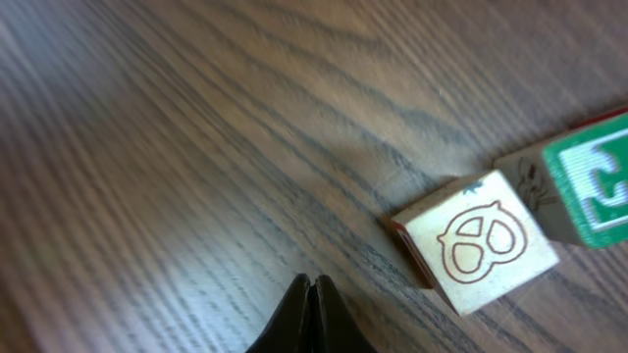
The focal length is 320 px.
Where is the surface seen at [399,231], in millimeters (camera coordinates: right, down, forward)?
(30, 19, 106)

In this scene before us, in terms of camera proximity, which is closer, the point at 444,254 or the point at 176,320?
the point at 444,254

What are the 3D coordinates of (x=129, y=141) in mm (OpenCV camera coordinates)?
(-76, -14, 133)

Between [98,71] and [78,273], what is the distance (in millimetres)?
86

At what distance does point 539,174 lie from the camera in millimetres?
90

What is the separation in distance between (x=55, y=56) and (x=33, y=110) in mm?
26

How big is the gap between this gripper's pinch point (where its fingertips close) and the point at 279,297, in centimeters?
3.0

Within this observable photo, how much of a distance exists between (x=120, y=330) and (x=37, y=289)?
4.1cm

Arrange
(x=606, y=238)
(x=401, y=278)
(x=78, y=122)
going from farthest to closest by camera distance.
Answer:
(x=78, y=122) > (x=401, y=278) > (x=606, y=238)

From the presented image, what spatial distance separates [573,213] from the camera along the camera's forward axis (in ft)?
0.276

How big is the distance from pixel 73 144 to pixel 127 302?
0.233ft

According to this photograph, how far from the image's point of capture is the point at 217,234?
125 millimetres

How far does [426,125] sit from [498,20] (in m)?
0.049

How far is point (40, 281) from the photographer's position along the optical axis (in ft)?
0.431

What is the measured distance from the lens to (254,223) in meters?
0.123

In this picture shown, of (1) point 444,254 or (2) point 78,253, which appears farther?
(2) point 78,253

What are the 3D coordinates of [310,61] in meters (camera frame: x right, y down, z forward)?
(0.000, -0.045, 0.127)

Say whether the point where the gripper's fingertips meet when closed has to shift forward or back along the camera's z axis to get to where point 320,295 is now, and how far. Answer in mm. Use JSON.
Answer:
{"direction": "back", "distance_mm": 18}

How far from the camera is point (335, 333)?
60 millimetres

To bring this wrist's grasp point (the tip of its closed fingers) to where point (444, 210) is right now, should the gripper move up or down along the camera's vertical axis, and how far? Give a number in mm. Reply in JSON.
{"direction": "up", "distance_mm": 25}

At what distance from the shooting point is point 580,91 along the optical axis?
4.50 inches

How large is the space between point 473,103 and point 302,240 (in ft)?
0.269

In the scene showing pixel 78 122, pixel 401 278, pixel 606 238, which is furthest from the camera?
pixel 78 122

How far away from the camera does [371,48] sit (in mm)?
125

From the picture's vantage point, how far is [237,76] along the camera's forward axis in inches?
5.11

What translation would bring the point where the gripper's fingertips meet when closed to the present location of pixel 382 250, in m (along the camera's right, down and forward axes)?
(0.026, -0.007, 0.022)

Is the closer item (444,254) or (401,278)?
(444,254)
